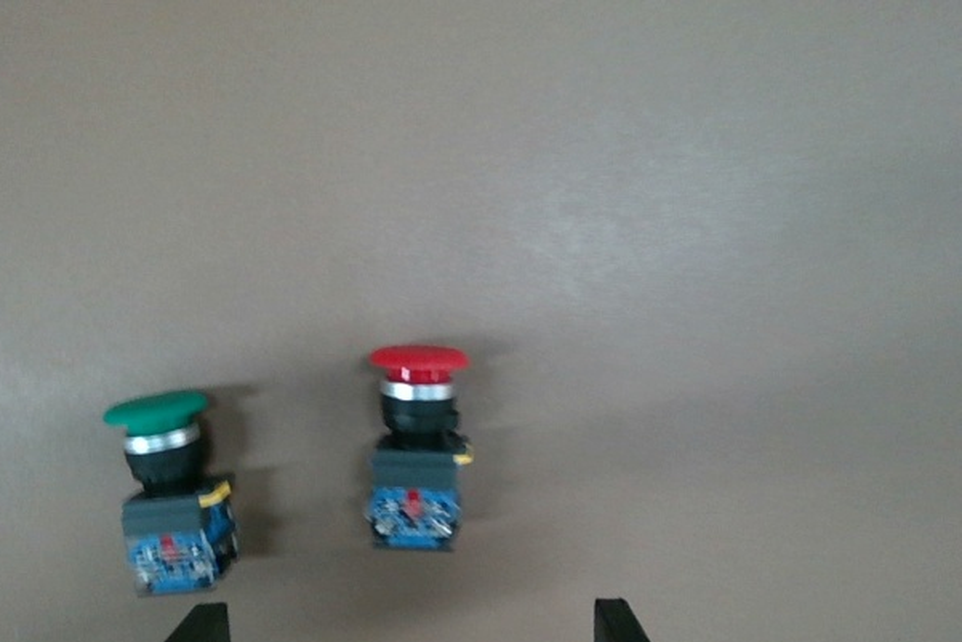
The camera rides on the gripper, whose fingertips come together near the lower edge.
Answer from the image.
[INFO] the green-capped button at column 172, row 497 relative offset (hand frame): 10.2 cm to the left, 0.5 cm up and 8.7 cm forward
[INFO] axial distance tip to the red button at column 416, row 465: 8.1 cm
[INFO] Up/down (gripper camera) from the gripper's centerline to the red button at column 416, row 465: Up
